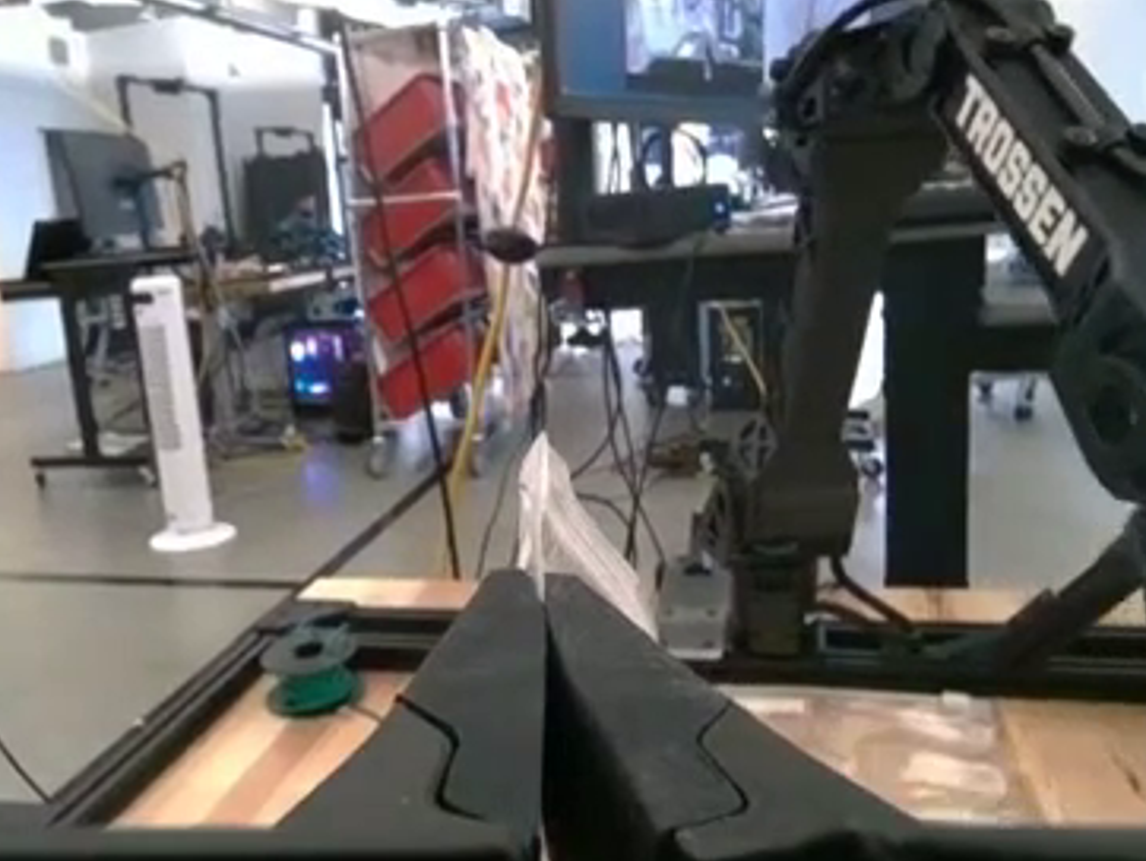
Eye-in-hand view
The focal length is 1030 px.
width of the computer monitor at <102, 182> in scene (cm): 39.0
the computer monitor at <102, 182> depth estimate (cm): 405.2
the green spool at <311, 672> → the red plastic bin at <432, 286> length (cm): 309.4
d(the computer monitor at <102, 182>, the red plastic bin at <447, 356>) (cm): 158.0
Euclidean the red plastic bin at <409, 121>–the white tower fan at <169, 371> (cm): 122.4
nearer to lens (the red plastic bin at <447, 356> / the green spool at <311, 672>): green spool
